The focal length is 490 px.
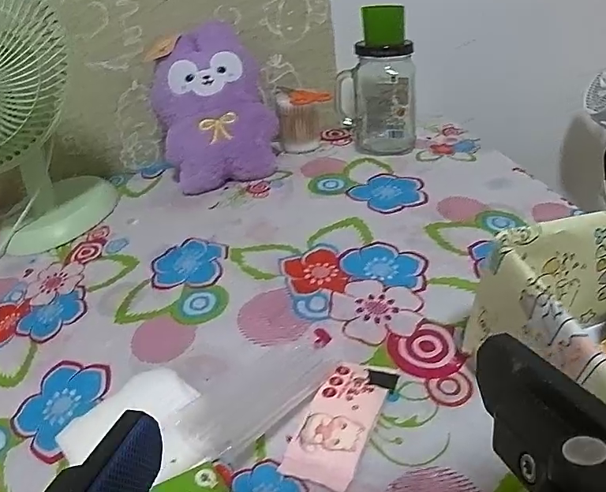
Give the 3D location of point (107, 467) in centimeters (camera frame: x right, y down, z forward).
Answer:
(-4.2, 4.4, 8.7)

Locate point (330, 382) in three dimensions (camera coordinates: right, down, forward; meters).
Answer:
(0.016, 0.085, 0.293)

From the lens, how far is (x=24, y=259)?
19.69 inches

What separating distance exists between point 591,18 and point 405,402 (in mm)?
816

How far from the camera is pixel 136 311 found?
39.0 centimetres

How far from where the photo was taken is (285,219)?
49.3cm

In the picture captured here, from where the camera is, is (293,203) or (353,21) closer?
(293,203)

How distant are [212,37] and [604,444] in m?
0.634

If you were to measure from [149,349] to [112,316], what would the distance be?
65 mm

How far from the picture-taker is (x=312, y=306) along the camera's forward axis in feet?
1.216

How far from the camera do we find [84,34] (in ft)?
1.883

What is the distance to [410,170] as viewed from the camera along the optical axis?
1.840ft

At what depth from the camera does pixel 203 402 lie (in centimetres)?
27.1

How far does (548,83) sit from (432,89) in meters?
0.238

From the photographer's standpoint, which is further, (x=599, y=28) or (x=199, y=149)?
(x=599, y=28)

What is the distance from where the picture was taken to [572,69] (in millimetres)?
755

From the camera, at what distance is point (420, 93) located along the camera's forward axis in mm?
728

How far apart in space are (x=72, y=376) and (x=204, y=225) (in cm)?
22.2

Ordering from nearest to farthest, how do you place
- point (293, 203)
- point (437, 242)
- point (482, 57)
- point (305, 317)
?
point (305, 317) → point (437, 242) → point (293, 203) → point (482, 57)

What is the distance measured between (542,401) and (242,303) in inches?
12.63

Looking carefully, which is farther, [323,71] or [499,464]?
[323,71]

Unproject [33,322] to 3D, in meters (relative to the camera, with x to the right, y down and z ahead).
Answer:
(-0.249, 0.065, 0.393)

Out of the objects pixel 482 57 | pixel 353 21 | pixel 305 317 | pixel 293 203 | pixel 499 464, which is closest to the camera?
pixel 499 464
